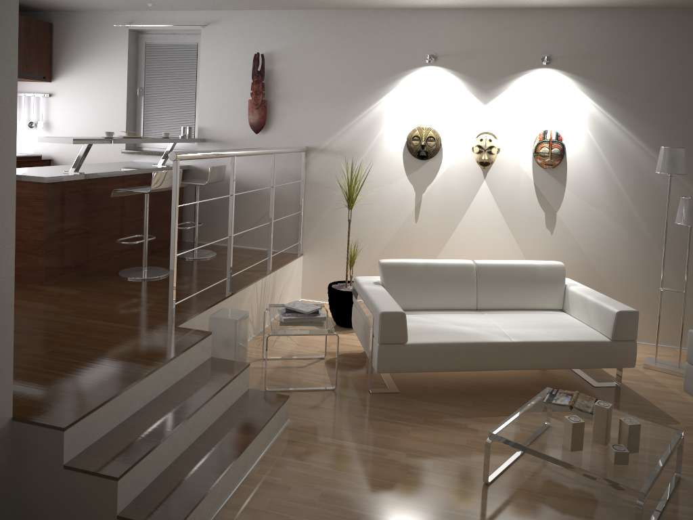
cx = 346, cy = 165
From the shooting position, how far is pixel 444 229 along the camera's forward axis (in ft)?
17.7

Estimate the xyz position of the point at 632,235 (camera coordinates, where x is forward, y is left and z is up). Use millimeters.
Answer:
(4978, -2402, -595)

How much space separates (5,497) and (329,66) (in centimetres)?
413

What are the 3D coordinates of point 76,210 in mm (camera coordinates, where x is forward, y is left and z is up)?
(4514, 2059, -343)

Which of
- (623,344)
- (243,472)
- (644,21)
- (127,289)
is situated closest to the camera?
(243,472)

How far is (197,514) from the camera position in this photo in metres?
2.39

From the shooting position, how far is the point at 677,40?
15.8 ft

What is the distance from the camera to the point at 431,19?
17.5 feet

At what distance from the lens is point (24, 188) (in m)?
4.26

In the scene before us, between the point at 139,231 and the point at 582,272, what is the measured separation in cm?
390

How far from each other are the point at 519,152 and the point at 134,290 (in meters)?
3.33

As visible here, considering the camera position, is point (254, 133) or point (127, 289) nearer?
point (127, 289)

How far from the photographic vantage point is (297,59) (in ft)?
18.7

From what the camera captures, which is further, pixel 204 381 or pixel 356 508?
pixel 204 381

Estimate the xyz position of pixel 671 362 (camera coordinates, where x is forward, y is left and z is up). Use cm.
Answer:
(450, -247, -150)

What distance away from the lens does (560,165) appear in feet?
16.7

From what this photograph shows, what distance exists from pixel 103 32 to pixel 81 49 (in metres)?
0.32

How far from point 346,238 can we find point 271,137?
1.23 meters

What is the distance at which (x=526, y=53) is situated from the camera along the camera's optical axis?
5.14 metres

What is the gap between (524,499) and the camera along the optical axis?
2.76 m

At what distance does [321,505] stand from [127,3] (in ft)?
15.8

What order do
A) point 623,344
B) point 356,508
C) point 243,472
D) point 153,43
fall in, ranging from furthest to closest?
point 153,43 → point 623,344 → point 243,472 → point 356,508

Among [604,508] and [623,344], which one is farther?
[623,344]
